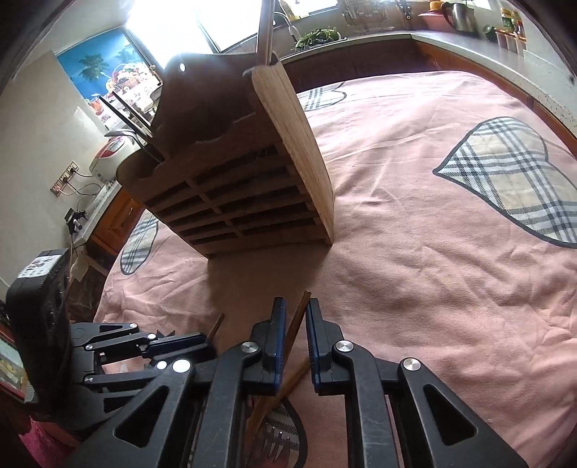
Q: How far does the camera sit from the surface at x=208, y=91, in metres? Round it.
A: The depth is 0.13m.
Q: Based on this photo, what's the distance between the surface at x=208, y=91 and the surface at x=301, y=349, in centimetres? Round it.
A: ~20cm
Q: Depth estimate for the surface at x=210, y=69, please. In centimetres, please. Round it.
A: Its depth is about 12cm.
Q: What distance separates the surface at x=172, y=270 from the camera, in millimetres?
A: Its depth is about 244mm.
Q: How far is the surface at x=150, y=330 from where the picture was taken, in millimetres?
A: 201mm from the camera.
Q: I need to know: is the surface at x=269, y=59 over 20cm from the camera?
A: No
